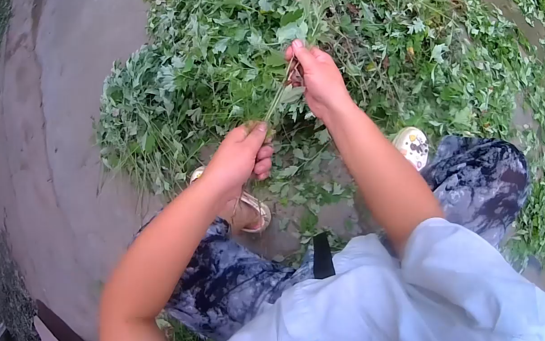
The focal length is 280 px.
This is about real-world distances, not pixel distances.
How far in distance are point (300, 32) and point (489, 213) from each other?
0.379 meters

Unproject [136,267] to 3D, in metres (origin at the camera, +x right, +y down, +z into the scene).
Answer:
(-0.141, 0.108, 0.255)

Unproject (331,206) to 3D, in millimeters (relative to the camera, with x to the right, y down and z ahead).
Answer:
(168, 107, 782)

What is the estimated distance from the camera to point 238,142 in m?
0.325

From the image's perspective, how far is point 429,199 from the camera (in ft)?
1.062

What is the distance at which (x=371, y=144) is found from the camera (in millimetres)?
334

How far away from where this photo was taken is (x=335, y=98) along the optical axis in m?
0.338

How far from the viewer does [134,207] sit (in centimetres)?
87.5

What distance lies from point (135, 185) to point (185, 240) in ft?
2.163

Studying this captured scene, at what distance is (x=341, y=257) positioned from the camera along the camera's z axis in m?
0.425

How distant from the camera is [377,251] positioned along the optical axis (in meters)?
0.405

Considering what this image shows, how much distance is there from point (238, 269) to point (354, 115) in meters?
0.296

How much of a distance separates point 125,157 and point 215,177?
2.009 feet

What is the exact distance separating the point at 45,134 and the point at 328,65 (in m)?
1.270

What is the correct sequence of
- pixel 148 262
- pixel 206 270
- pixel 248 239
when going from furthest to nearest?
pixel 248 239 > pixel 206 270 > pixel 148 262

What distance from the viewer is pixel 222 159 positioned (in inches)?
12.49

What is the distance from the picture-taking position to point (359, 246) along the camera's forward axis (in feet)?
1.454

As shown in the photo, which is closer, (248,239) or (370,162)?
(370,162)

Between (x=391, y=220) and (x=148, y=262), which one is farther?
(x=391, y=220)

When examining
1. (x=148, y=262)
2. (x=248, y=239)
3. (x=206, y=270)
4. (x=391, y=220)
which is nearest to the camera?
(x=148, y=262)

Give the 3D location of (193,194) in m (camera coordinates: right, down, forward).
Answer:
(-0.088, 0.028, 0.299)

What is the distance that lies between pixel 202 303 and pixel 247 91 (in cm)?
44.6
